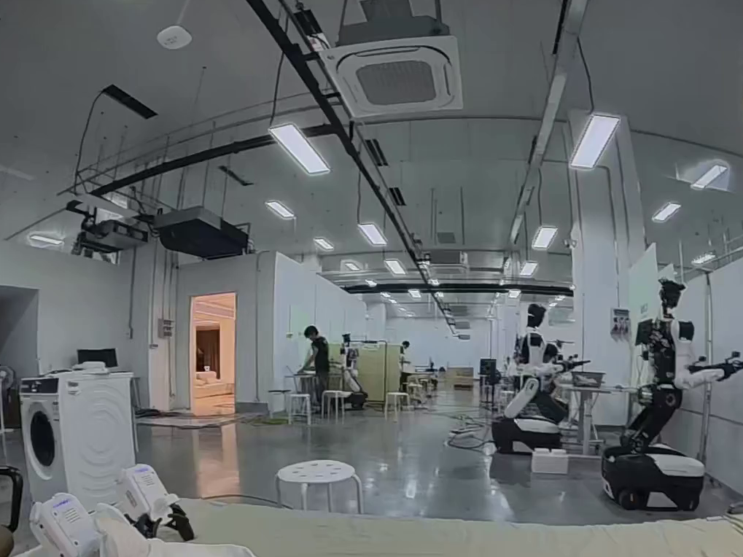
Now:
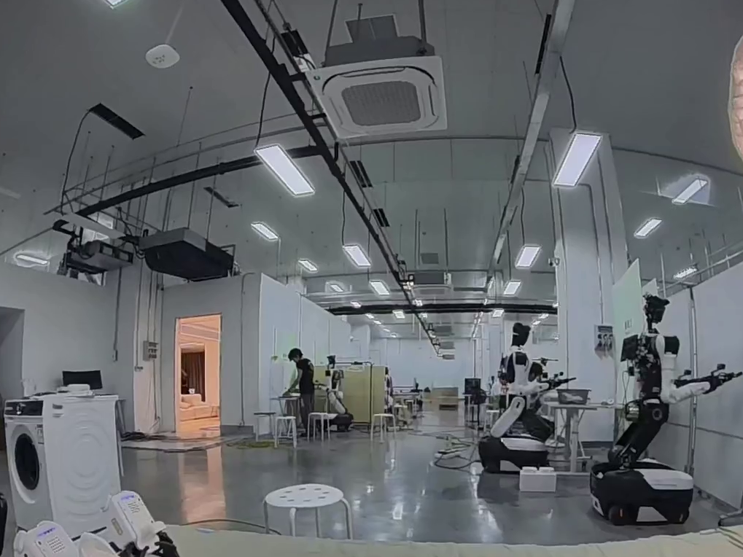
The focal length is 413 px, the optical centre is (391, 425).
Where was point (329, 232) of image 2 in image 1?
[345, 210]
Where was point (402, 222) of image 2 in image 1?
[418, 201]
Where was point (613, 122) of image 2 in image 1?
[631, 105]
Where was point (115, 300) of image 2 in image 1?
[130, 279]
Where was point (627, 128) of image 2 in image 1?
[645, 111]
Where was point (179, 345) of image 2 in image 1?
[193, 323]
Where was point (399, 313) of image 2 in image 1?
[415, 292]
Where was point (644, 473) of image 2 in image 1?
[655, 458]
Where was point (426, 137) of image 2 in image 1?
[443, 116]
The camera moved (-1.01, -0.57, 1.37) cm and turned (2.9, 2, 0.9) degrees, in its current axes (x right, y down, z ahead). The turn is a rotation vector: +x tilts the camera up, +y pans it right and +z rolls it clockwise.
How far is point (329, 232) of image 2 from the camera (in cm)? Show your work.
In image 1: (345, 210)
Lens distortion: too large to triangulate
Estimated depth: about 722.0 cm
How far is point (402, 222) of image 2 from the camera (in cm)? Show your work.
In image 1: (418, 201)
Lens distortion: too large to triangulate
Estimated depth: about 745.7 cm
